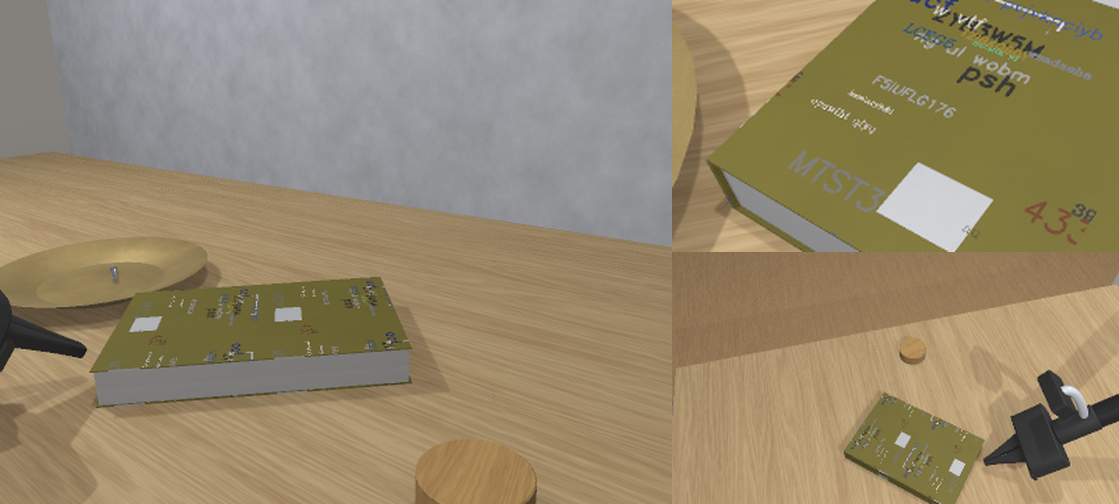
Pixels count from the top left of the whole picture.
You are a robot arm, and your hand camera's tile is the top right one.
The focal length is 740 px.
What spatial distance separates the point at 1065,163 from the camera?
0.21 metres

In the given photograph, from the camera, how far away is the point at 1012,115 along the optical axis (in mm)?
227

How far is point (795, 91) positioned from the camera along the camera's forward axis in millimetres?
249

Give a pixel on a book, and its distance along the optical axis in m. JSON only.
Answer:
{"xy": [1066, 115], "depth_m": 0.224}

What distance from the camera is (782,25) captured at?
1.038ft
